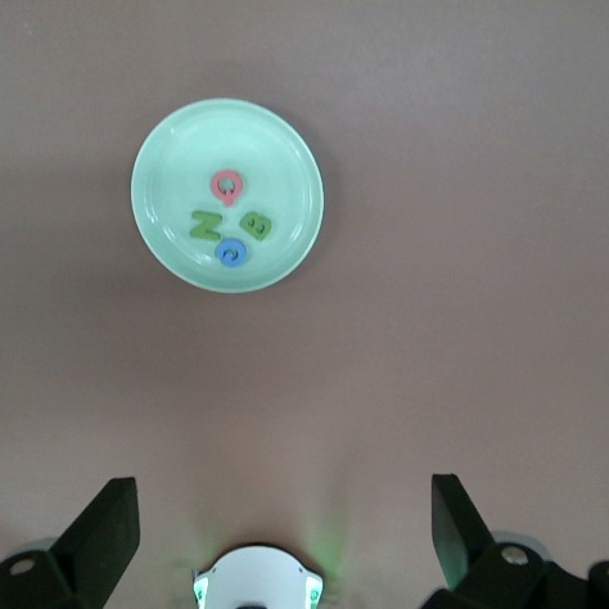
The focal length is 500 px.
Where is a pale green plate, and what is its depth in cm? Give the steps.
Location: (171, 166)
Opposite edges: (228, 99), (228, 292)
Apparent size = 292 - 99 = 193 px
Actual size ≈ 19.7 cm
Distance from the camera = focal length * actual size / apparent size = 500 * 19.7 / 193 = 51.0 cm
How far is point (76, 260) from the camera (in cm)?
55.6
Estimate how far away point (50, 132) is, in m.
0.508
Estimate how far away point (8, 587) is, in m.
0.097
